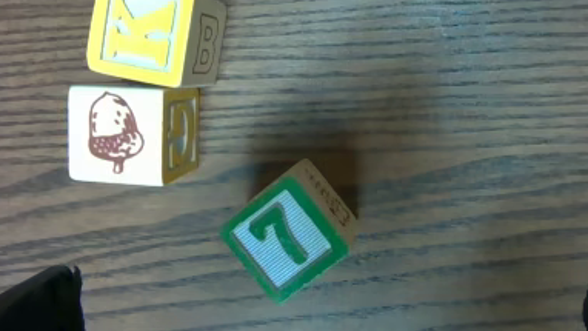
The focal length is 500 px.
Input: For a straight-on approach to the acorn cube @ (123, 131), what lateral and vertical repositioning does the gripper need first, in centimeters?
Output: left 6.8 centimeters / up 0.4 centimeters
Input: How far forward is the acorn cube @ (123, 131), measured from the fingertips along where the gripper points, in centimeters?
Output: 6.2 centimeters
